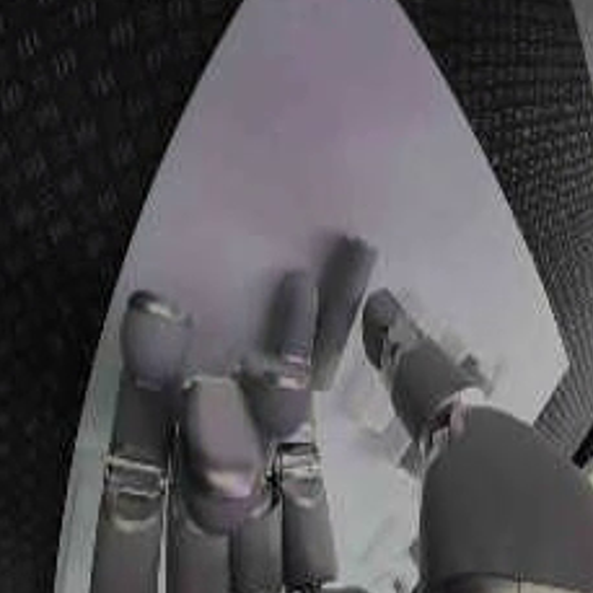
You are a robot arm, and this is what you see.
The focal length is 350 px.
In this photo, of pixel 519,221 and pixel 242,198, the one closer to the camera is pixel 242,198.
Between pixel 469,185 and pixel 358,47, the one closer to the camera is pixel 358,47.
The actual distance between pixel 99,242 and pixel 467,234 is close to 16 cm.
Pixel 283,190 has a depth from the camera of 12 cm.
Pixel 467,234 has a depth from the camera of 16 cm.
